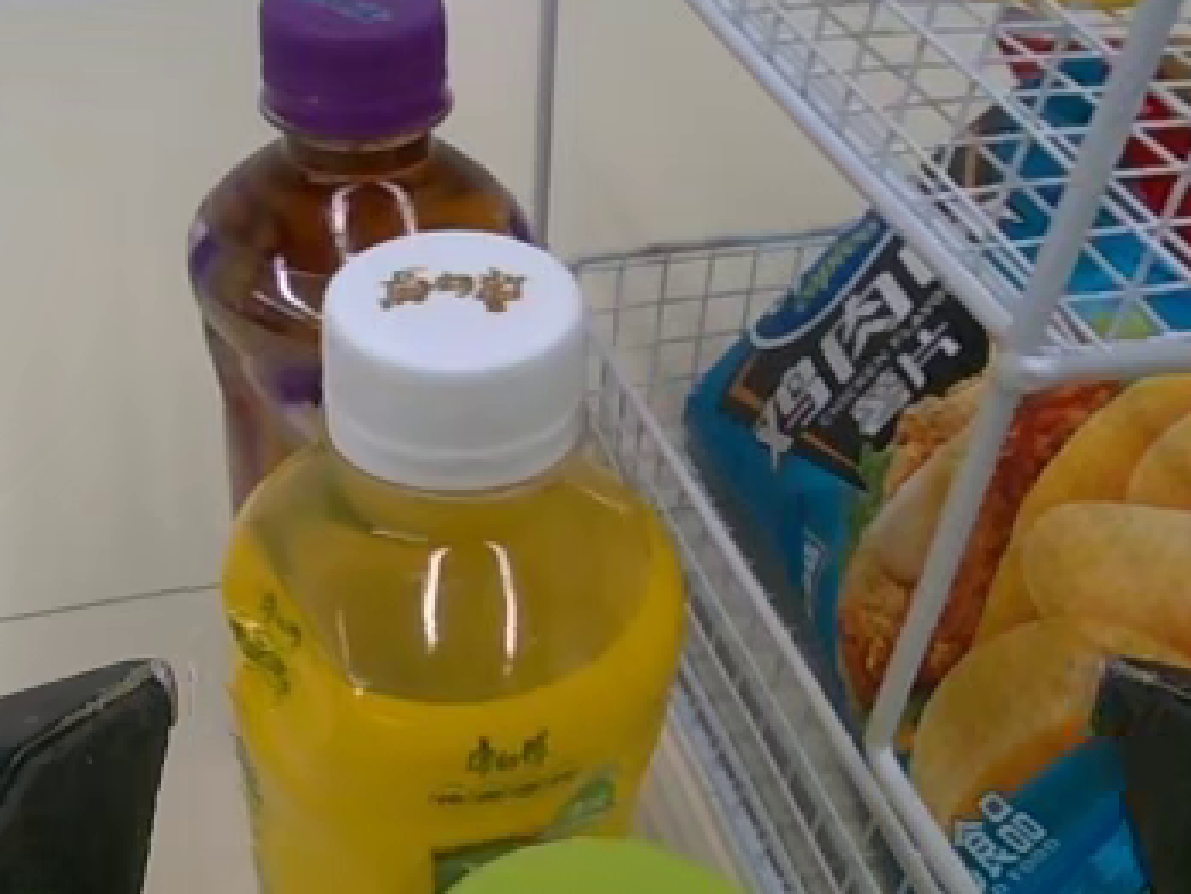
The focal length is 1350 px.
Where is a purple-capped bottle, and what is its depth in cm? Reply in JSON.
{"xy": [354, 176], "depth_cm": 21.9}
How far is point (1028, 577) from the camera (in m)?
0.231
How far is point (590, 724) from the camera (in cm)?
16.1
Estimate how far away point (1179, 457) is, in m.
0.218
